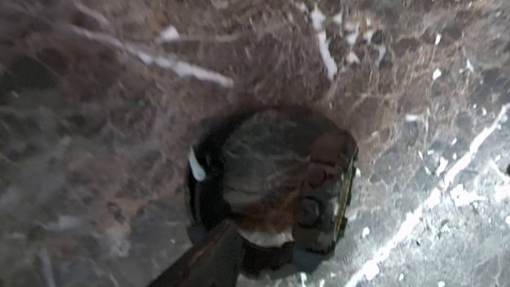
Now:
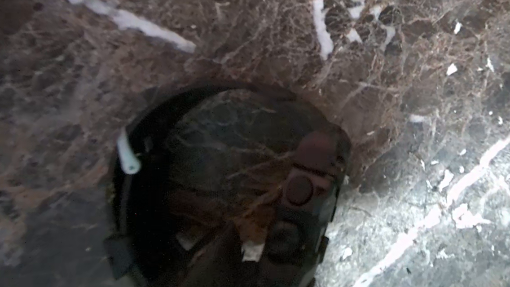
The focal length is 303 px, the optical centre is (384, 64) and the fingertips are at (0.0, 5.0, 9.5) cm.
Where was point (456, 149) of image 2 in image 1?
[447, 140]
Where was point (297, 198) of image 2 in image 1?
[314, 182]
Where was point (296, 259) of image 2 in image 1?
[318, 224]
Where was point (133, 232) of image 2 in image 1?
[205, 223]
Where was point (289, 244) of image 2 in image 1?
[312, 215]
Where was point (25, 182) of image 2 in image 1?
[127, 195]
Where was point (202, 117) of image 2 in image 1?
[243, 134]
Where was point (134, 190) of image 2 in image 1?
[203, 193]
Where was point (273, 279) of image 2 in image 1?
[305, 242]
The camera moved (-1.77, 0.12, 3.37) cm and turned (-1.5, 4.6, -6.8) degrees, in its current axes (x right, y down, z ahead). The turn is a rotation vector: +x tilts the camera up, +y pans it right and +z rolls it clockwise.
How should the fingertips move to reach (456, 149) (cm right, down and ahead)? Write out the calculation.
Same point in image 1: (447, 140)
Lens distortion: small
Corrected for the turn = (447, 140) rotated by (1.5, -4.6, 6.8) degrees = (413, 136)
Parallax in x = 413 − 456 = -43 px
Pixels from centre = 413 − 384 = 29 px
Depth = (focal length × move right − pixels from centre × move ahead) ÷ parallax = (303 × (-1.77) − 29 × 3.37) ÷ (-43) = (-536.31 − 97.73) ÷ (-43) = -634.04 ÷ (-43) = 14.7 cm
Right of the camera ≈ 3.5 cm
Down from the camera ≈ 3.9 cm
Offset = (right, down, depth) − fingertips = (3.5, 3.9, 14.7) − (0.0, 5.0, 9.5) = (3.5, -1.1, 5.2) cm
Between the fingers? no
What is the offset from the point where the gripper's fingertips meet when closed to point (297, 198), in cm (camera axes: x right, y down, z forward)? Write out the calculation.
Same point in image 1: (314, 182)
Lens distortion: small
Corrected for the turn = (314, 182) rotated by (1.5, -4.6, 6.8) degrees = (275, 165)
Parallax in y = 165 − 198 = -33 px
Pixels from centre = 165 − 64 = 101 px
Depth = (focal length × move down − pixels from centre × move ahead) ÷ parallax = (303 × 0.12 − 101 × 3.37) ÷ (-33) = (36.36 − 340.37) ÷ (-33) = -304.01 ÷ (-33) = 9.2 cm
Right of the camera ≈ -2.7 cm
Down from the camera ≈ 3.8 cm
Offset = (right, down, depth) − fingertips = (-2.7, 3.8, 9.2) − (0.0, 5.0, 9.5) = (-2.7, -1.2, -0.3) cm
Between the fingers? maybe
